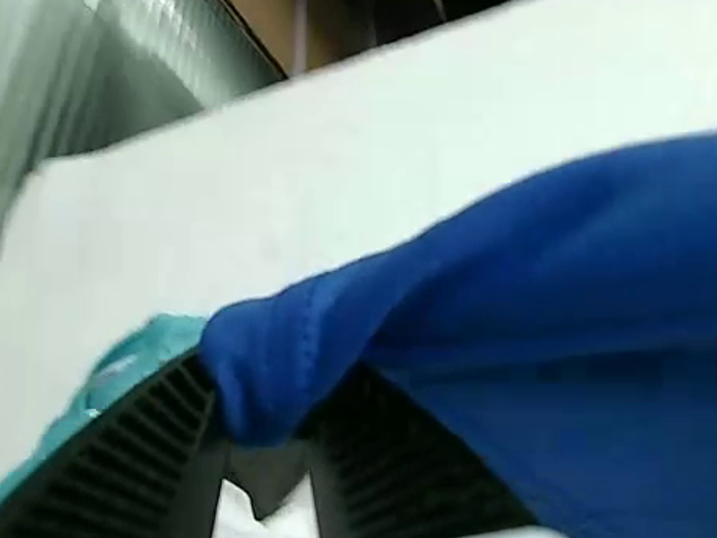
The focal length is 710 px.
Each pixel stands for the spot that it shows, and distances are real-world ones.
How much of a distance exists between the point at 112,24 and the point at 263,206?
684 mm

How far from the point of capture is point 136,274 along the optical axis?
0.561 metres

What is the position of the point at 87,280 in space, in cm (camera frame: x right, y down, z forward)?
(-22.6, 1.0, 58.1)

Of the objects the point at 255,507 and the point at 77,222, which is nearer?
the point at 255,507

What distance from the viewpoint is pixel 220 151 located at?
1.959 ft

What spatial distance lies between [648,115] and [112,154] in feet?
1.521

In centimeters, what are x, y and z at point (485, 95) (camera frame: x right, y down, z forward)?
(9.1, -12.5, 51.4)

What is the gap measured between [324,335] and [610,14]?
1.561ft

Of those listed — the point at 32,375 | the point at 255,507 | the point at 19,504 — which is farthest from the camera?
the point at 32,375

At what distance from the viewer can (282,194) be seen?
0.543 m

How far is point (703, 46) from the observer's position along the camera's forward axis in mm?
465

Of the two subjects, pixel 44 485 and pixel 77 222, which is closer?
pixel 44 485

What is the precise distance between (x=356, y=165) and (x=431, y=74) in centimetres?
9.4

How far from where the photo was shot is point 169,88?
1162 mm

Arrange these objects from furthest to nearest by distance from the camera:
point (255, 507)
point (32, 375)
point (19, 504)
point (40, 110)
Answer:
point (40, 110) → point (32, 375) → point (255, 507) → point (19, 504)

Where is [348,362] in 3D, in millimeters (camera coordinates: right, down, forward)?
(-2, 15, 114)

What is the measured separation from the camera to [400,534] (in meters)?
0.084

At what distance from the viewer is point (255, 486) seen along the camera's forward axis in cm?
39.8

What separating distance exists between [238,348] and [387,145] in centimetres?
42.4

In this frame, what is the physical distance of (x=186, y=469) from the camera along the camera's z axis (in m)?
0.094

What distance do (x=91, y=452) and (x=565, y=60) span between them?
479 millimetres

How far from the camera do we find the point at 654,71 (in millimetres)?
471

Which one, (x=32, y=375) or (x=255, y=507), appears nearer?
(x=255, y=507)
